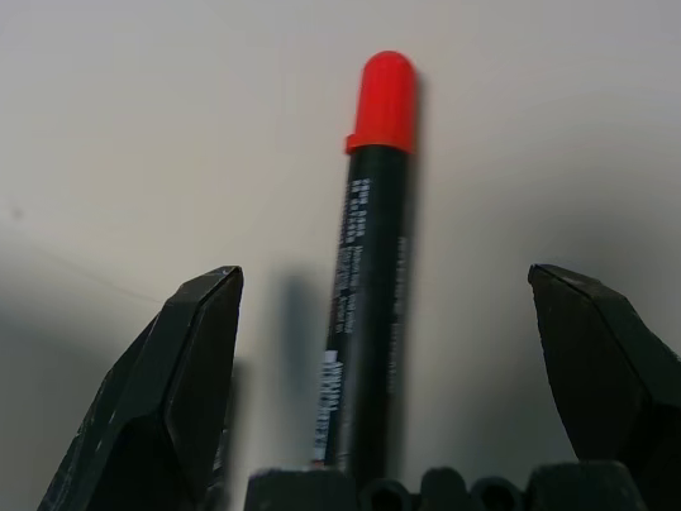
> From where the camera is, is point (509, 20) the more distant one compared to the marker at (366, 294)? (Y/N)
Y
> Depth of point (123, 66) from the viewer? Answer in inches. Tell me briefly.
6.3 inches from the camera.
> From the marker at (366, 294), how far is point (39, 6)? Answer in inches. Tell me briefly.
Around 6.1 inches, point to point.
> What's the distance from my viewpoint to point (438, 321)? Answer in inches. Tell me briefly.
Somewhere near 5.1 inches.
> Of point (210, 48) and point (331, 344), which is a longer way from the camera? Tell me briefly.
It would be point (210, 48).
> What is the distance between the camera and point (39, 6)? Answer in inches. Tell me briefly.
Close to 6.7 inches.
> how far away is point (242, 65) from the camera in this shot
Answer in inches. Tell me briefly.
Roughly 6.1 inches from the viewpoint.
